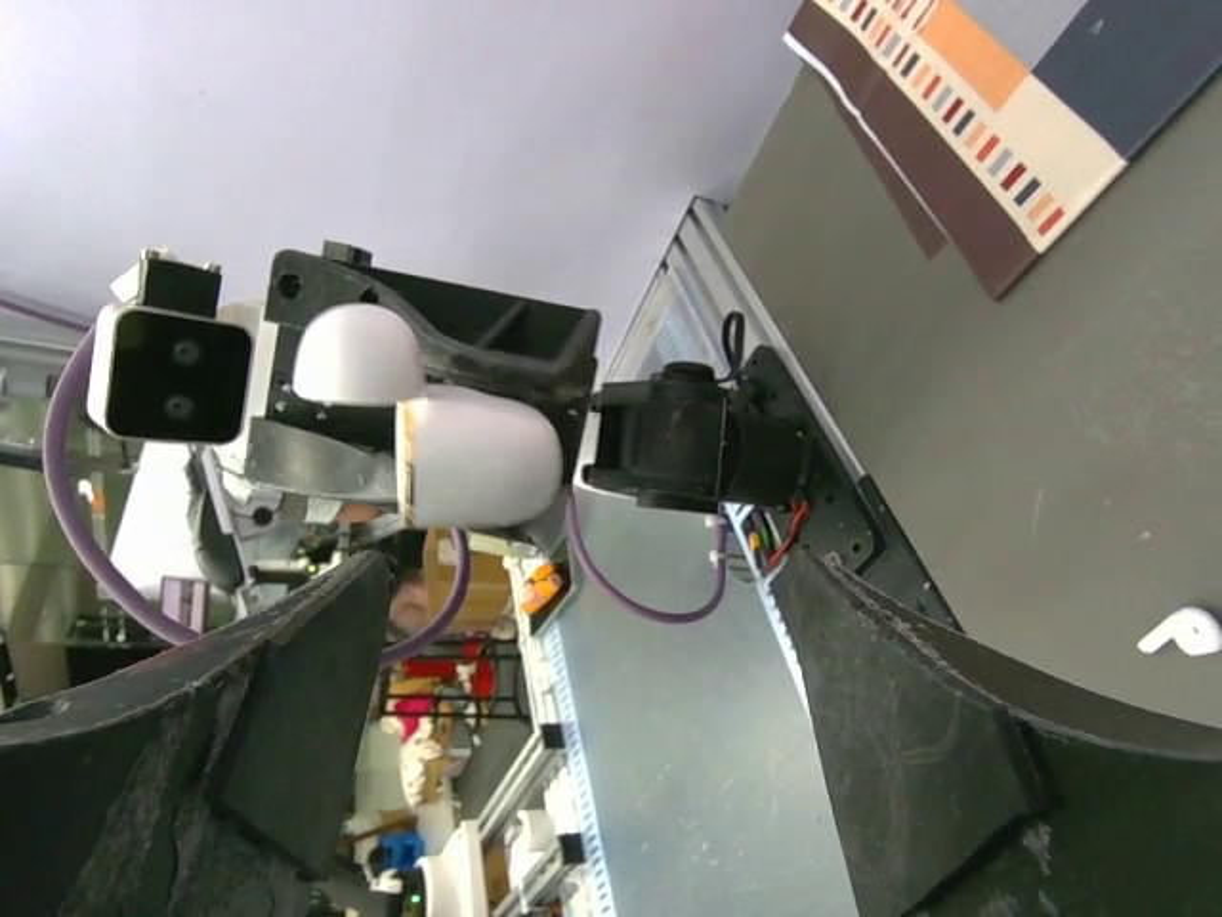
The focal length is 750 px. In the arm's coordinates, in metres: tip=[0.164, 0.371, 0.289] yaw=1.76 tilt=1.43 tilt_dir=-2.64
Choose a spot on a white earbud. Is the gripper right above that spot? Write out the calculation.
White earbud: pixel (1190, 629)
Spot straight below the gripper: right of the picture
Offset right in the picture ≈ -0.025 m
Offset up in the picture ≈ 0.008 m
Picture right, in the arm's axes = (cos(yaw), sin(yaw)) = (cos(1.76), sin(1.76)) = (-0.188, 0.982)
Picture up, in the arm's axes = (-sin(yaw), cos(yaw)) = (-0.982, -0.188)
Move = offset right × picture right + offset up × picture up = -0.025 × (-0.188, 0.982) + 0.008 × (-0.982, -0.188) = (-0.003, -0.026) m
Target = tip + move = (0.164, 0.371) + (-0.003, -0.026) = (0.161, 0.345) m
Length of the move = √((-0.003)² + (-0.026)²) = 0.026 m
Lined up (within 0.02 m)? 0.026 ≥ 0.02, so no
